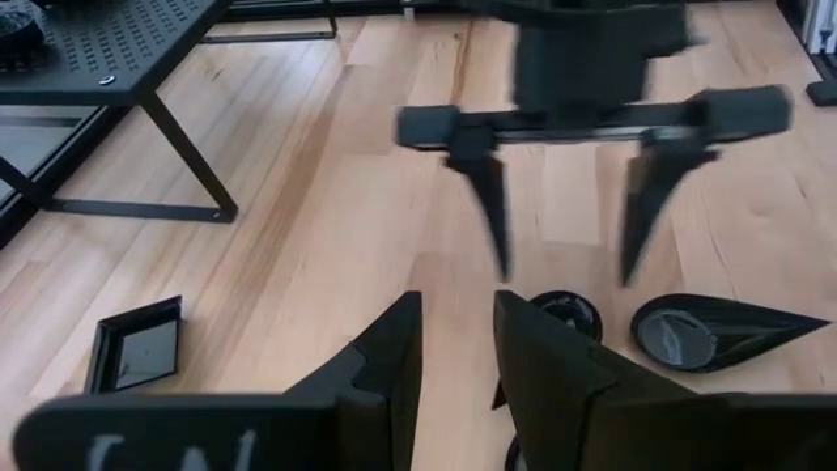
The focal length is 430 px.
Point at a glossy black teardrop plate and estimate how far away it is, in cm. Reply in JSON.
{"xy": [701, 332], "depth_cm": 25.0}
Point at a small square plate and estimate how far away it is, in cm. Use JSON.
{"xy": [135, 344], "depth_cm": 30.3}
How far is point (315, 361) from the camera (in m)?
0.282
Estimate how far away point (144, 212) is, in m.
0.391
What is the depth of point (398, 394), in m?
0.066
